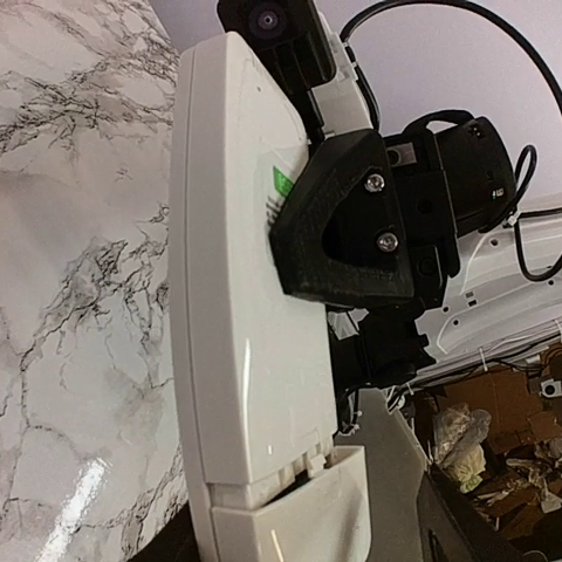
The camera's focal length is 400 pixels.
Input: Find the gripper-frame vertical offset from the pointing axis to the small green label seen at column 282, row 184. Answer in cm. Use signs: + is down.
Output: -7
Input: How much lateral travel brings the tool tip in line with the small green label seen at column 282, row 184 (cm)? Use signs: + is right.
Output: -1
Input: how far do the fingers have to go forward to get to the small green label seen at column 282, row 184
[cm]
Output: 3
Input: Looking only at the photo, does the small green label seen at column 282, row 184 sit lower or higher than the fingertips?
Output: higher
